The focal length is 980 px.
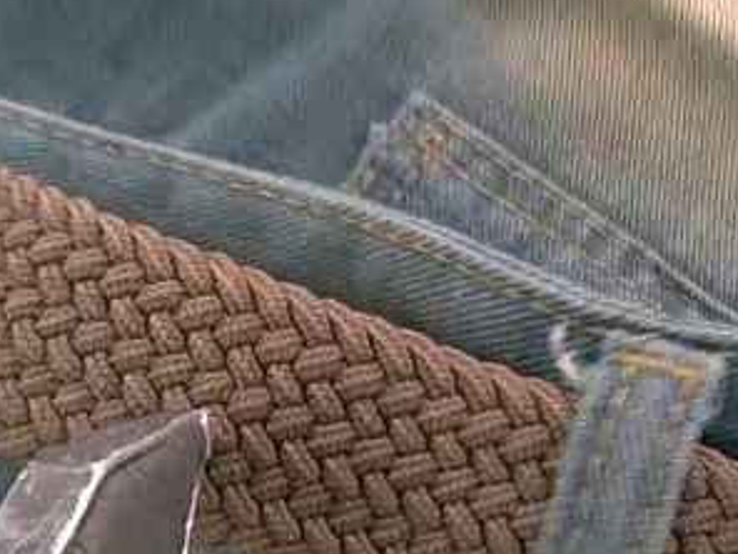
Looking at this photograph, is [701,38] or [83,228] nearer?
[83,228]

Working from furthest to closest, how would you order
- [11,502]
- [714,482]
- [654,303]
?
[654,303] → [714,482] → [11,502]

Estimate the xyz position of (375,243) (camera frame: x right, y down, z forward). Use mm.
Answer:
(1, -4, 127)

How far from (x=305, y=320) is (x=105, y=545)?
42 millimetres

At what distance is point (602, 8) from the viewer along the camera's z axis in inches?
5.90

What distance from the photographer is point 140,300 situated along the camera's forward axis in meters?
0.11

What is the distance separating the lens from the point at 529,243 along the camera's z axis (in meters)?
0.14

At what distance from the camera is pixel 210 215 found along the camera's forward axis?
13.3 cm

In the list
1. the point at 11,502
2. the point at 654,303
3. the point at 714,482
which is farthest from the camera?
the point at 654,303

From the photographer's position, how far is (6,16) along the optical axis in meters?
0.16

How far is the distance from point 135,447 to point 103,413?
2.7cm

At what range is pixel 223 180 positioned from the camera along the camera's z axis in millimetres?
133

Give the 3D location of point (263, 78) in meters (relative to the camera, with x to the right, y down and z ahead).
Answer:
(-0.015, -0.029, 0.148)

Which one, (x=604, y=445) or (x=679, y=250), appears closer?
(x=604, y=445)

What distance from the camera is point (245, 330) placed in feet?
0.37

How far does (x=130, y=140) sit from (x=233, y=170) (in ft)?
0.05

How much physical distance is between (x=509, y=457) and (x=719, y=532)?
24 mm

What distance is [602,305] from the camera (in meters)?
0.12

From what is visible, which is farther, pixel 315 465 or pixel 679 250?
pixel 679 250

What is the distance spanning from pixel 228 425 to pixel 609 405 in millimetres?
42

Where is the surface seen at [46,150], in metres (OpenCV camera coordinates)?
(-0.043, -0.017, 0.139)

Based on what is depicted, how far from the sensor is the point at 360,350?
0.357 feet

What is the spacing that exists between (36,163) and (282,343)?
1.99 inches
